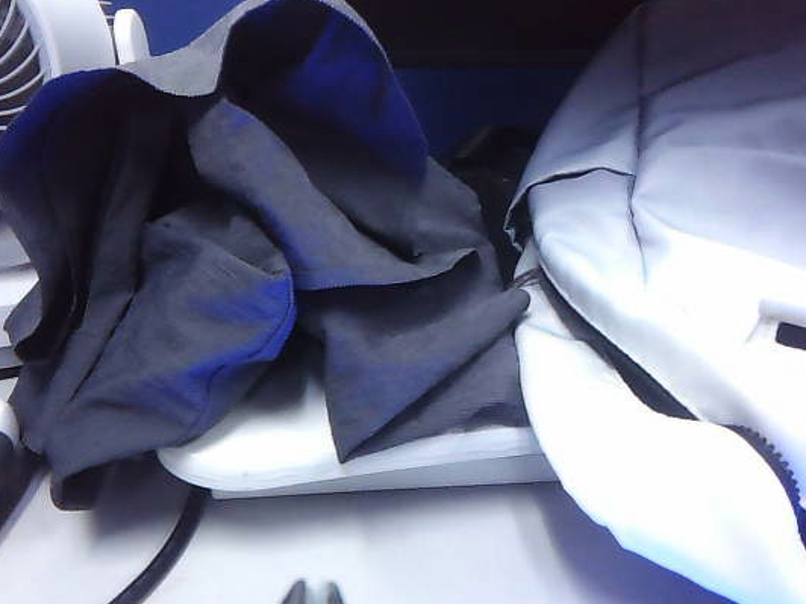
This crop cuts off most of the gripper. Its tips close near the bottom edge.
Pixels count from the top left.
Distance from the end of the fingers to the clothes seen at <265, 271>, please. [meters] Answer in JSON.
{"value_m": 0.22}
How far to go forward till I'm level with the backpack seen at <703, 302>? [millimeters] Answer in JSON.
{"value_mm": 237}
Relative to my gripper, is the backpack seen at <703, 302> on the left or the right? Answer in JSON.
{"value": "right"}
